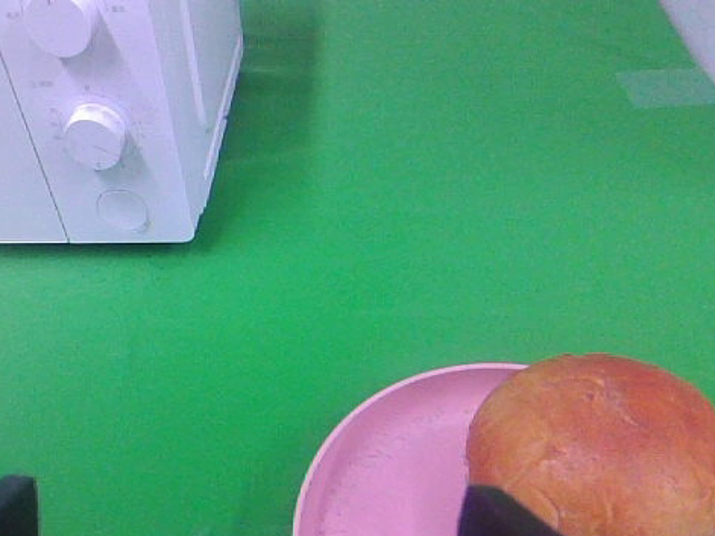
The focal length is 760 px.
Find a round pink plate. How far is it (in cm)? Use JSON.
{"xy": [381, 494], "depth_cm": 38.8}
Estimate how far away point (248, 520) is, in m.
0.395
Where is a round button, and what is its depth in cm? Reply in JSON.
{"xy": [61, 26], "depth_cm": 41.1}
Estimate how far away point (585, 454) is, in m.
0.286
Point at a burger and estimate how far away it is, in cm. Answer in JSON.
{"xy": [604, 444], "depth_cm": 28.7}
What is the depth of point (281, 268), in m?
0.527
